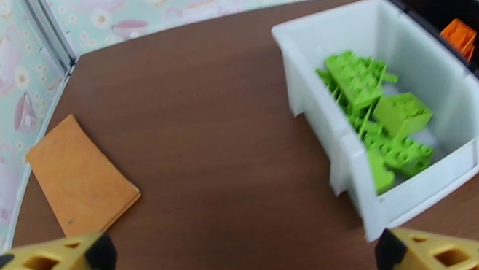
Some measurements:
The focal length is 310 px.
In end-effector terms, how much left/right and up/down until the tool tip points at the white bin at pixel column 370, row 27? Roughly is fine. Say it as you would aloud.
Thirteen centimetres to the right, then three centimetres up.
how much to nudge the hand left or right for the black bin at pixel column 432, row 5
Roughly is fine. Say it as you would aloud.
Twenty-one centimetres to the right.
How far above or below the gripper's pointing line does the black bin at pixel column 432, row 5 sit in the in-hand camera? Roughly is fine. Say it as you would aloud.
Six centimetres up.
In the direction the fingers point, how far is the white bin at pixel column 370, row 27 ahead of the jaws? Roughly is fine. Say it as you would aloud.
Twenty-two centimetres.
